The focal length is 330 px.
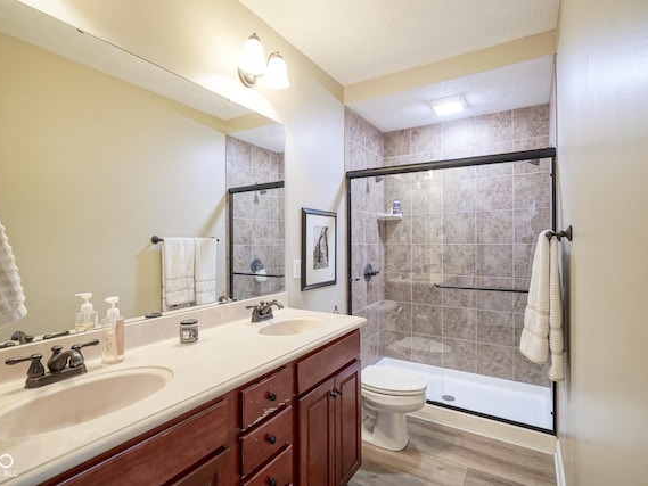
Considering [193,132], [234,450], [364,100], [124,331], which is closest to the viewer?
[234,450]

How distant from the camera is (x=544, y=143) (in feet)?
8.97

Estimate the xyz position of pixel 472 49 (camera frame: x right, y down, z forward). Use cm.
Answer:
(103, -134, 225)

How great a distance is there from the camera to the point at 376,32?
206cm

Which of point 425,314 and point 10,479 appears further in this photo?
point 425,314

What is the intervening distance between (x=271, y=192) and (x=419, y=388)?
156 cm

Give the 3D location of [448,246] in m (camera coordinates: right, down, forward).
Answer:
(1.17, 0.03, 3.06)

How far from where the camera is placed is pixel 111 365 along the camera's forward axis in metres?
1.13

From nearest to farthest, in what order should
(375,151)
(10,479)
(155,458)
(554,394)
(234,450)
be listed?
(10,479)
(155,458)
(234,450)
(554,394)
(375,151)

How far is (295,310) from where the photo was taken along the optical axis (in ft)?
6.69

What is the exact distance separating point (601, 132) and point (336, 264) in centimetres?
199

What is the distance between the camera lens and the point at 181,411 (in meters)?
0.85

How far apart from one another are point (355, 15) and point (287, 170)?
38.7 inches

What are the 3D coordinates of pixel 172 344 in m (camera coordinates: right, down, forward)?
(-0.63, 0.42, 1.37)

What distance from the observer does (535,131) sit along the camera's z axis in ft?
9.06

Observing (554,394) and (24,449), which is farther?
(554,394)

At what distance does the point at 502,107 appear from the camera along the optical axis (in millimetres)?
2798

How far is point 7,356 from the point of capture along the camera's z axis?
3.34 ft

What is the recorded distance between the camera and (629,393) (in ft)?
1.97

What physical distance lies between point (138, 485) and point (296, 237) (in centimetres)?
158

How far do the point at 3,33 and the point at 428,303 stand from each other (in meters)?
3.16

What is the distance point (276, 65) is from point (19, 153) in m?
1.32

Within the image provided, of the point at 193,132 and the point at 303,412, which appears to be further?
the point at 193,132
